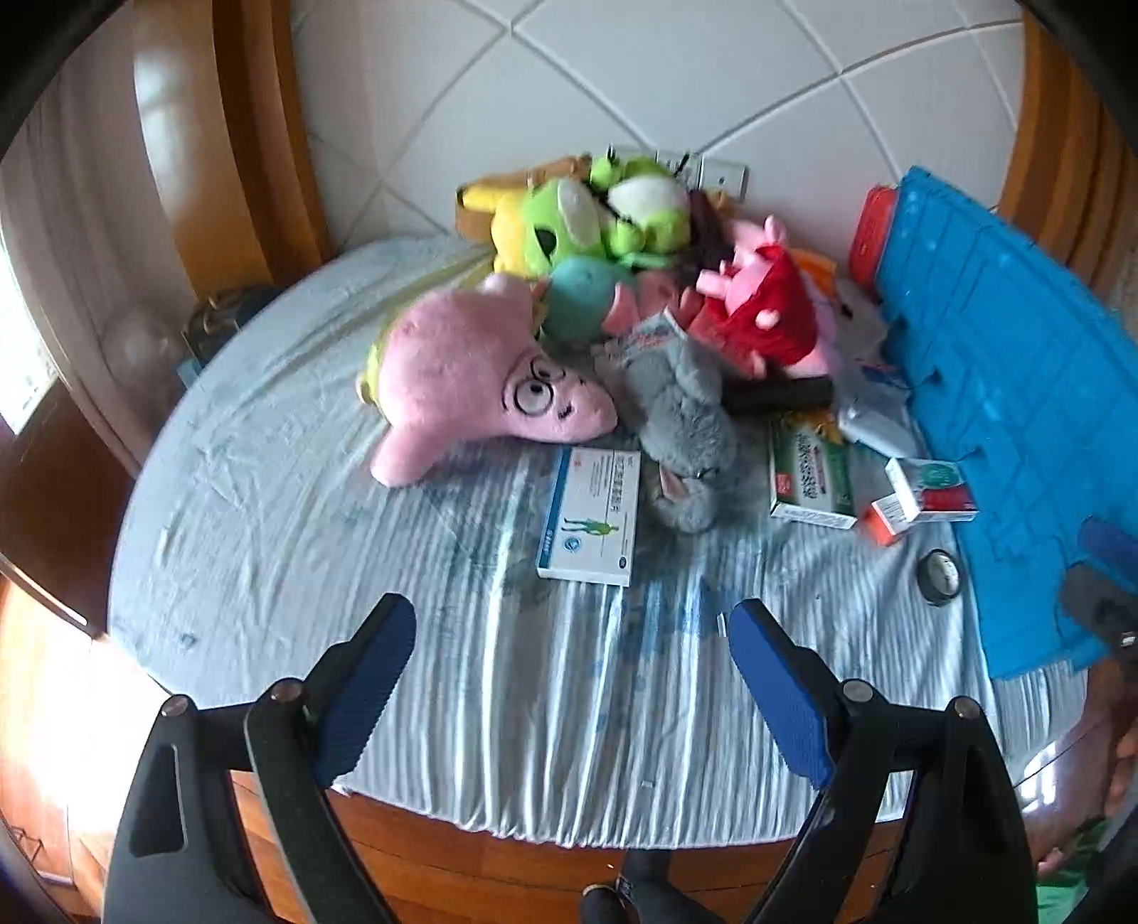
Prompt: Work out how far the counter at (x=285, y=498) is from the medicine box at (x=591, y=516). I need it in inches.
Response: 12.1

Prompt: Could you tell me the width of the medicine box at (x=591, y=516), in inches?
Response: 2.7

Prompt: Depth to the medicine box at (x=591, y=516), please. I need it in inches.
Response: 13.6

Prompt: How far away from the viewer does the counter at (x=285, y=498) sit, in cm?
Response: 37.9

